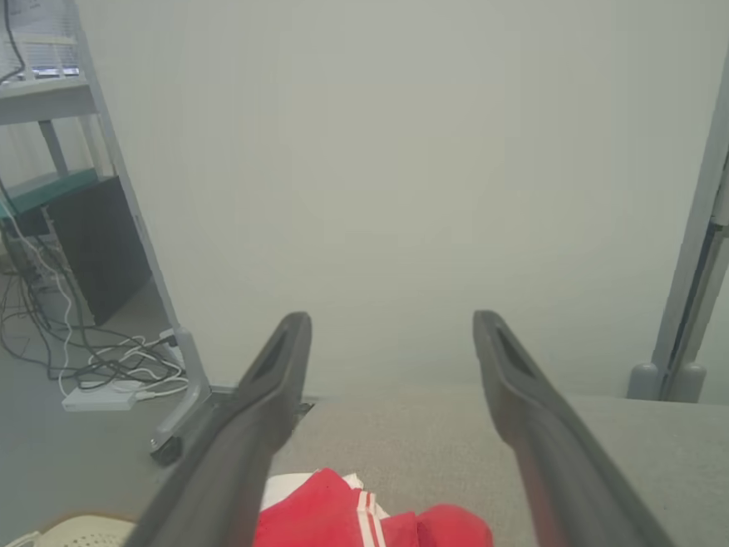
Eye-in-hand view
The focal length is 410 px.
The point at x=377, y=73 sits deeper in the scene than the garment @ x=366, y=534, by 0.325 m.
The z-distance from the camera to the point at x=446, y=208 is 0.652 m.
From the lens, the point at x=592, y=399 is about 0.445 m away.
Comparing how far the point at x=396, y=406 and the point at x=355, y=253 are from the camera, the farther is the point at x=355, y=253.
The camera is separated from the point at x=380, y=165 by 0.655 m.
